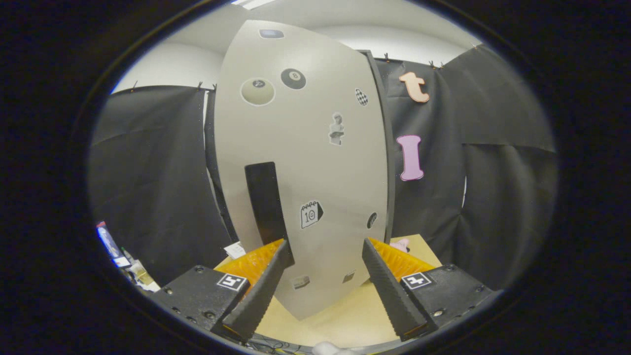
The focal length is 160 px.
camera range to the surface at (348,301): 43.1 cm.
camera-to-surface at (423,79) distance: 72.7 cm.
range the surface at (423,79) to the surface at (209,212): 190.3 cm.
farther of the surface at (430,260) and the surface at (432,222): The surface at (432,222).
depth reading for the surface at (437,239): 95.1 cm.
